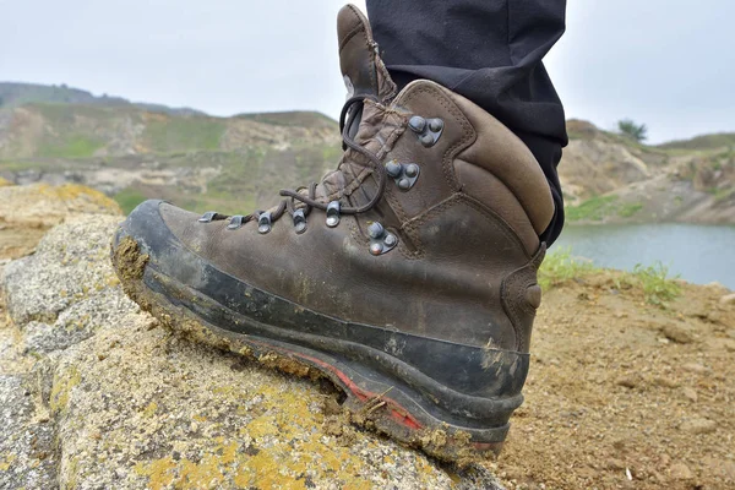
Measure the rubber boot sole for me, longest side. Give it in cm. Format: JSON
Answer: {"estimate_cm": 30.0}
